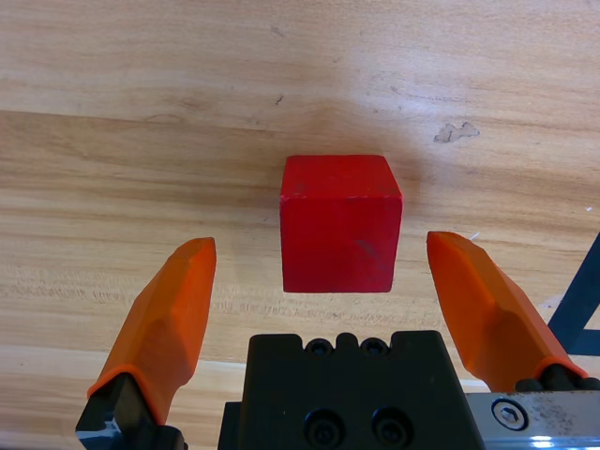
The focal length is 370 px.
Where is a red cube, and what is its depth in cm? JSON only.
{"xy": [340, 202], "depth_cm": 11.8}
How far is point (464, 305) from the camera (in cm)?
11.2
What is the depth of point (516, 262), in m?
0.176
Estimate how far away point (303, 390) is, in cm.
6.8
